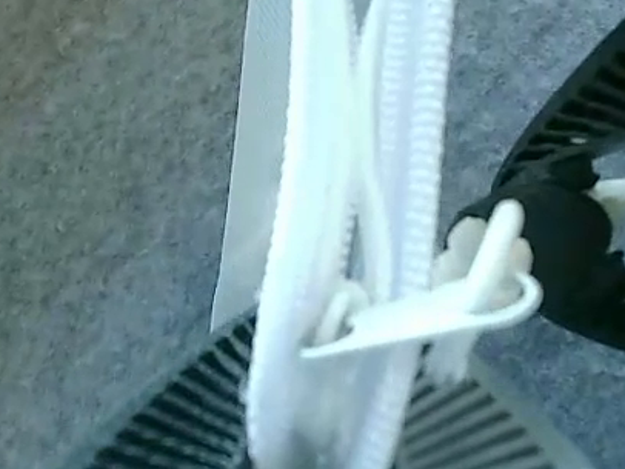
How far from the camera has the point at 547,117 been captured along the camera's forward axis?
0.12m

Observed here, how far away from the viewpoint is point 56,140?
0.35m

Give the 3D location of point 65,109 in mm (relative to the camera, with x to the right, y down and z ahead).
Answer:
(-126, -64, 356)

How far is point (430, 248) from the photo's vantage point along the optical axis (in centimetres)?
9.2

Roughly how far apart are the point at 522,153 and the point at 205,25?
0.24 metres

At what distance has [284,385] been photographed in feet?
0.31

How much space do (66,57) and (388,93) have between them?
316 mm

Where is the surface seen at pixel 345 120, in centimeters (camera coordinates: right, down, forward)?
(0.5, -1.6, 9.6)

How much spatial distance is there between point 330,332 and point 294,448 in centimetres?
1.7

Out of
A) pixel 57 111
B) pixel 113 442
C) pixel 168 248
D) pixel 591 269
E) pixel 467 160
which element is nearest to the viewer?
pixel 113 442

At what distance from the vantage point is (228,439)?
0.09 m

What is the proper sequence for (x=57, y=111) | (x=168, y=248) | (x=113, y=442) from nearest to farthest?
(x=113, y=442) < (x=168, y=248) < (x=57, y=111)

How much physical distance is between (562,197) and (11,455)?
262 mm

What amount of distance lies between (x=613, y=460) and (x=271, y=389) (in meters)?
0.16

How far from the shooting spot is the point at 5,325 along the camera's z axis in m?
0.32

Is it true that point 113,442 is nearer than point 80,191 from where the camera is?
Yes

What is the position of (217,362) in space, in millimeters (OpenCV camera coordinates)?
(-14, 19, 105)

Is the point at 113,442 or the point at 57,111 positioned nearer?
the point at 113,442

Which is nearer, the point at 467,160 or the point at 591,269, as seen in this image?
the point at 591,269

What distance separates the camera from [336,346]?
0.298 ft

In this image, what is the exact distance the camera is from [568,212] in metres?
0.12

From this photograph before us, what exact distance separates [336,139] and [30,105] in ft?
1.04

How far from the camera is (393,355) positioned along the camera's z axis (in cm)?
9.2
